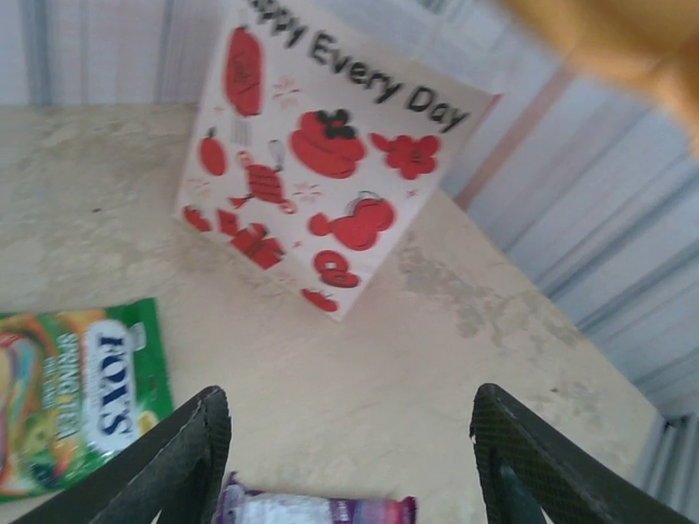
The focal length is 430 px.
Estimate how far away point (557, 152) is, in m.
0.65
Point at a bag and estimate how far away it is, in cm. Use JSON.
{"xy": [329, 135], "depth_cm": 30.3}
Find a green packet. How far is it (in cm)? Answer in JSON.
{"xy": [85, 388], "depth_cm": 28.3}
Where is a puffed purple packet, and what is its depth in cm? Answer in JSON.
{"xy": [241, 504], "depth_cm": 28.0}
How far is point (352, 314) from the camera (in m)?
0.46
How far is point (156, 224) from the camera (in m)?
0.43
